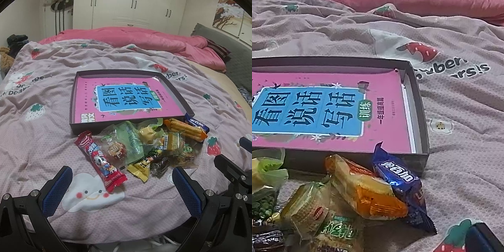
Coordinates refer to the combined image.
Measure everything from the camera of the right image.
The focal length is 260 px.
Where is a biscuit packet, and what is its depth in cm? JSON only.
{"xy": [401, 189], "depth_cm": 19.1}
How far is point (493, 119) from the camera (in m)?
0.337
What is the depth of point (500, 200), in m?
0.232
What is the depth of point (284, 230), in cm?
20.9
